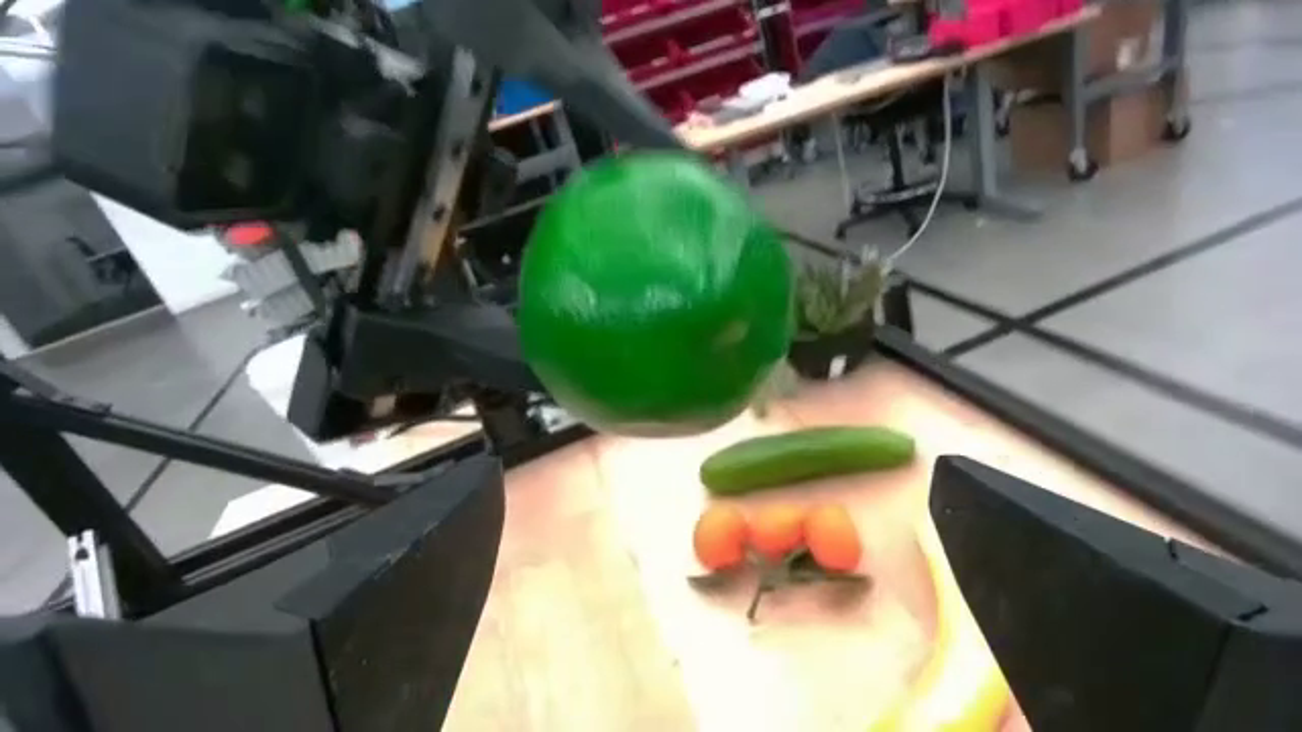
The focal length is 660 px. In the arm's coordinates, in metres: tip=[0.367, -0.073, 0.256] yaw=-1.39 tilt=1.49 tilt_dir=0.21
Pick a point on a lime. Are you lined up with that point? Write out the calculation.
Lime: at (656, 297)
Going straight down, the gripper lands: below the image
Error right in the image ~ -0.003 m
Error up in the image ~ 0.027 m
Image right, in the arm's axes = (cos(yaw), sin(yaw)) = (cos(-1.39), sin(-1.39)) = (0.180, -0.984)
Image up, in the arm's axes = (-sin(yaw), cos(yaw)) = (0.984, 0.180)
Move = error right * image right + error up * image up = -0.003 * (0.180, -0.984) + 0.027 * (0.984, 0.180) = (0.026, 0.008) m
New position = tip + move = (0.367, -0.073) + (0.026, 0.008) = (0.393, -0.065) m
Length of the move = sqrt(0.026**2 + 0.008**2) = 0.027 m
Lined up (within 0.02 m)? 0.027 >= 0.02, so no
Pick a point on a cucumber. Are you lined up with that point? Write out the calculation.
Cucumber: at (808, 458)
Going straight down, the gripper lands: below the image
Error right in the image ~ 0.037 m
Error up in the image ~ 0.332 m
Image right, in the arm's axes = (cos(yaw), sin(yaw)) = (cos(-1.39), sin(-1.39)) = (0.180, -0.984)
Image up, in the arm's axes = (-sin(yaw), cos(yaw)) = (0.984, 0.180)
Move = error right * image right + error up * image up = 0.037 * (0.180, -0.984) + 0.332 * (0.984, 0.180) = (0.333, 0.023) m
New position = tip + move = (0.367, -0.073) + (0.333, 0.023) = (0.700, -0.050) m
Length of the move = sqrt(0.333**2 + 0.023**2) = 0.334 m
Lined up (within 0.02 m)? 0.334 >= 0.02, so no
